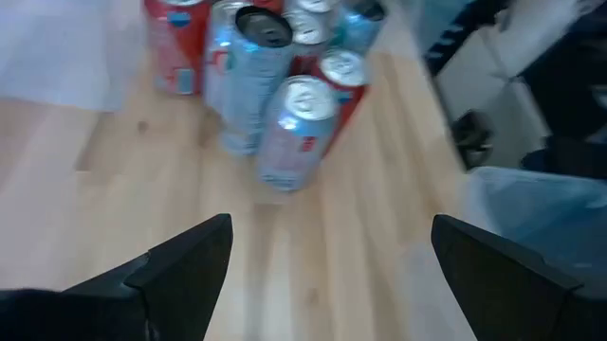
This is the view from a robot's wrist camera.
Question: What left-right and up-down translation of the end effector aligns it with the cans at [284, 104], leaving depth alone? (in millimeters)
Answer: Left: 30 millimetres, up: 21 millimetres.

Question: How far away along the pointing direction is the cans at [284, 104] from the gripper fingertips? (in millimeters)
Answer: About 173 millimetres.

